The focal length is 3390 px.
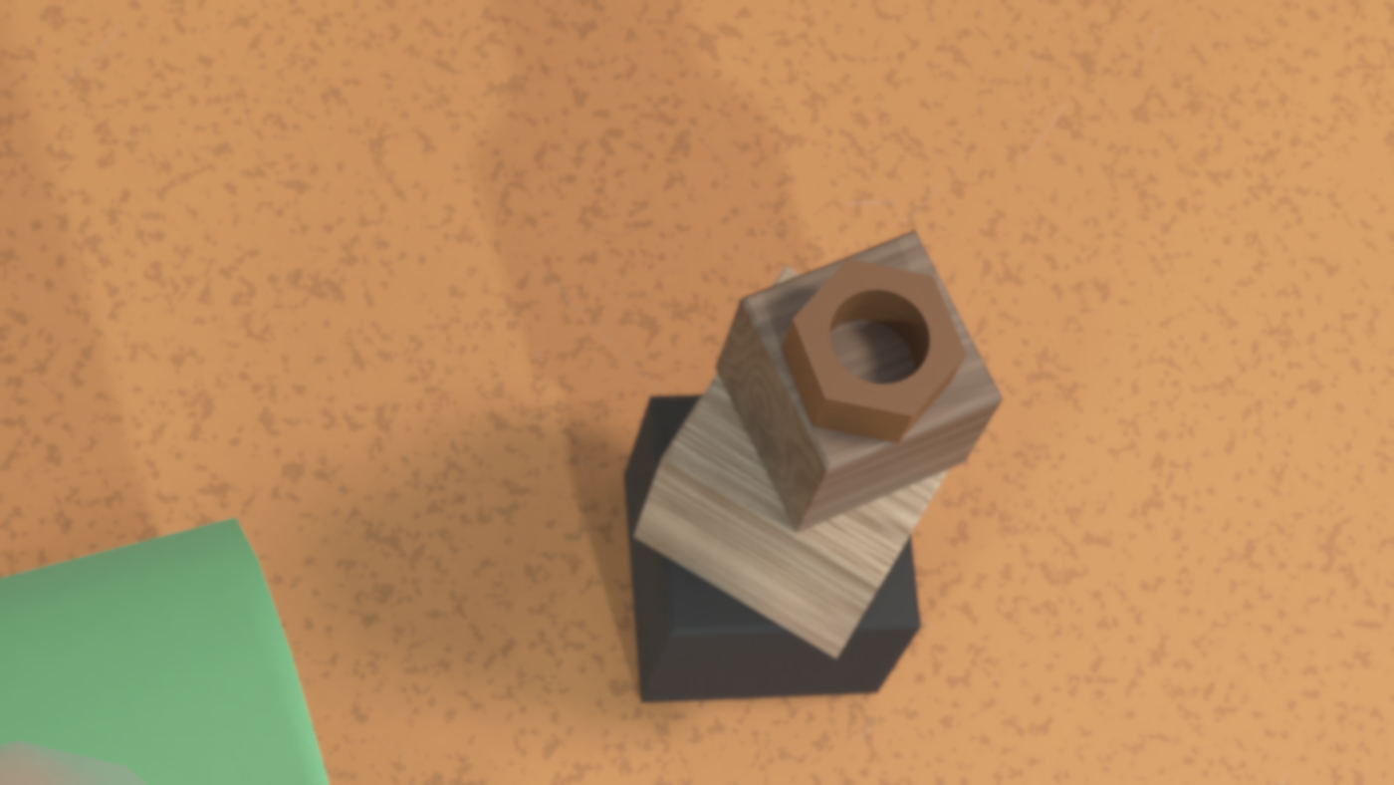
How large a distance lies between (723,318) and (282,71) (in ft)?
0.354

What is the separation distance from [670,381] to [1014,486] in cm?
7.5

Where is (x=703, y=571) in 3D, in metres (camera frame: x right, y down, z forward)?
(0.001, 0.034, 0.637)

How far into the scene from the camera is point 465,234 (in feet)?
2.338

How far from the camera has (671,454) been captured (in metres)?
0.601

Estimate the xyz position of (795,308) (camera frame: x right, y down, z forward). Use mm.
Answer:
(17, -14, 577)

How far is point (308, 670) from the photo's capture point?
674 mm

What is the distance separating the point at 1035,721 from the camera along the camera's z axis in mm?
691

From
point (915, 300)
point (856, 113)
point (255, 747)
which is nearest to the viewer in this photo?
point (255, 747)

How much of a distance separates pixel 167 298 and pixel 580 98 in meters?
0.099

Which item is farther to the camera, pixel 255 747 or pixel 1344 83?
pixel 1344 83

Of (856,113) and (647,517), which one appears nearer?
(647,517)

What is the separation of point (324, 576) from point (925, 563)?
124mm

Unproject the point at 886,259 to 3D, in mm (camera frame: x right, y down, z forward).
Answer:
(33, -23, 582)

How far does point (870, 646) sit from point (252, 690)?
0.611 ft

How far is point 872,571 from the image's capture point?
59.8 cm

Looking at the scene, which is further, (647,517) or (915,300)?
(647,517)

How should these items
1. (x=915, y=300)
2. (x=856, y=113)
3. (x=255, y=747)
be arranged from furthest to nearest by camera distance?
1. (x=856, y=113)
2. (x=915, y=300)
3. (x=255, y=747)

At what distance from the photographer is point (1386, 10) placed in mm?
762

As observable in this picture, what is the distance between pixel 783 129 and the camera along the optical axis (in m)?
0.731

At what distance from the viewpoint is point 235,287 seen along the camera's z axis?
702 mm

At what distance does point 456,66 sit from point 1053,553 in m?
0.164

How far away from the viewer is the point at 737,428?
0.604 m
